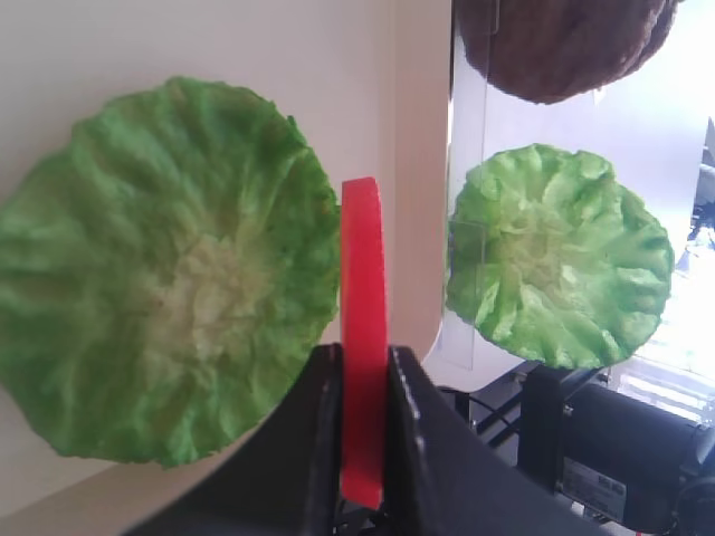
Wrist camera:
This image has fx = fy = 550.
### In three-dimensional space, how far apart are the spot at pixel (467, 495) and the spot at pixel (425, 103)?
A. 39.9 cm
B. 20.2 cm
B

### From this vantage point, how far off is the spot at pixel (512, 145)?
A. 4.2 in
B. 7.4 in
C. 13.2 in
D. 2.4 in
C

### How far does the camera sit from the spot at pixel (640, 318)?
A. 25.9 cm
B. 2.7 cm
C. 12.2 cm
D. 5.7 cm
A

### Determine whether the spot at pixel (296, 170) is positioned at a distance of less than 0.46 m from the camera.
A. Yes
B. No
A

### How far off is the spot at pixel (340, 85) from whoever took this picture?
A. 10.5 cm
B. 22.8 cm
B

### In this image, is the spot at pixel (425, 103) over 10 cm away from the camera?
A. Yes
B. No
A

